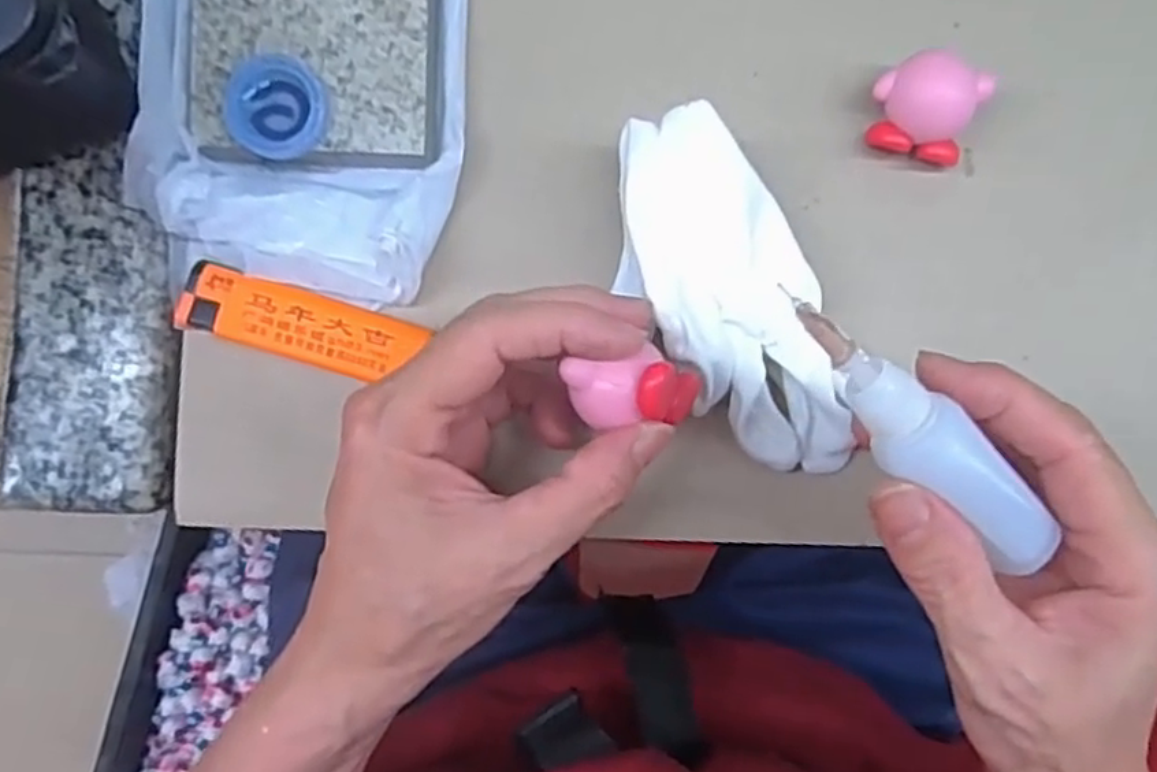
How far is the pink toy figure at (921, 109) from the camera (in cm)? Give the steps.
Edge pixels: (946, 51), (895, 155)
True size ≈ 3.9 cm
Size in pixels = √((946 − 895)² + (155 − 51)²) = 116 px
Focal length ≈ 890 px
Depth = focal length × true size ÷ size in pixels = 890 × 3.9 ÷ 116 = 29.9 cm
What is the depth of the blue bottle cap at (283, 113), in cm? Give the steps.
Edge pixels: (276, 53), (276, 161)
True size ≈ 3.4 cm
Size in pixels = 161 − 53 = 108 px
Depth = focal length × true size ÷ size in pixels = 890 × 3.4 ÷ 108 = 28.0 cm
